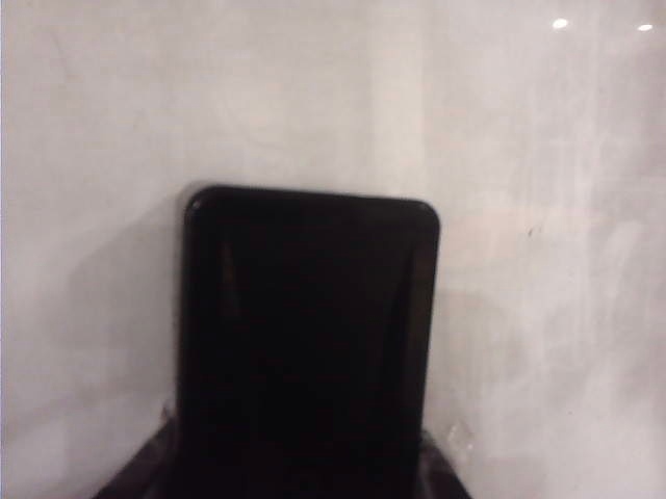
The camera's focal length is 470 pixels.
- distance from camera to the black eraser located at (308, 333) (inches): 4.0
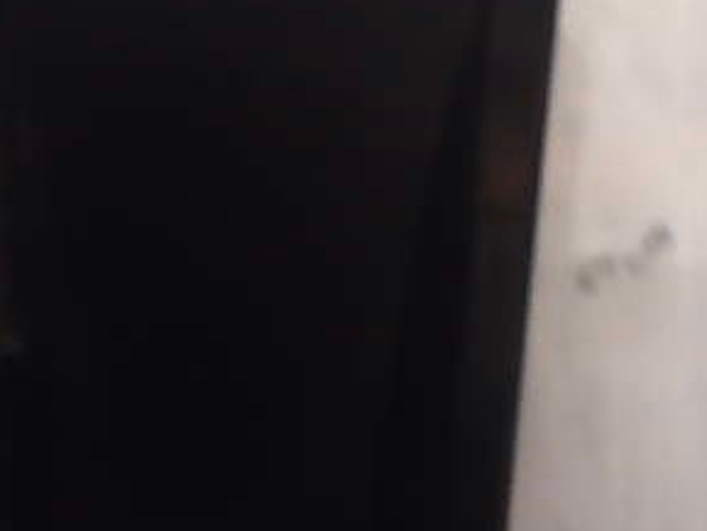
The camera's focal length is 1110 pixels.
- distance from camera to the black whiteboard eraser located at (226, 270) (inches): 4.1
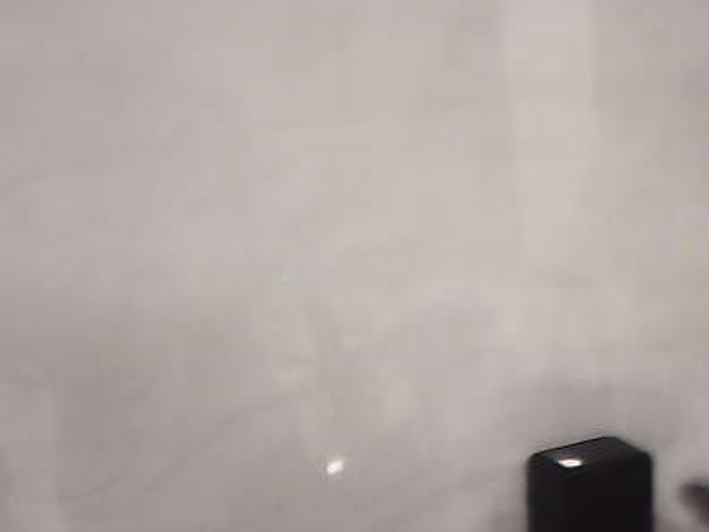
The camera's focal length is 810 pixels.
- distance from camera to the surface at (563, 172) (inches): 13.1
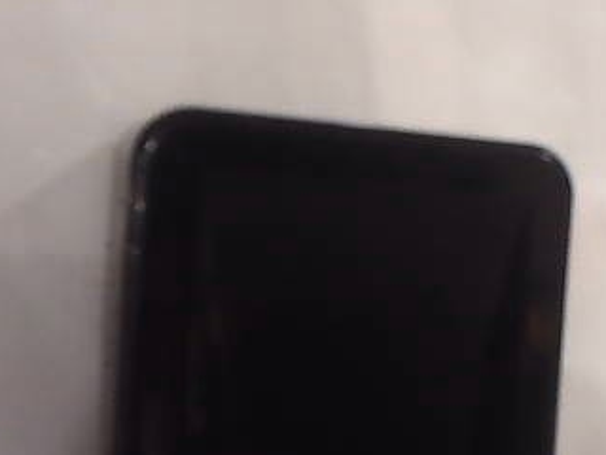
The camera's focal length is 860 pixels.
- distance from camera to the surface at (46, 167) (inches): 4.1
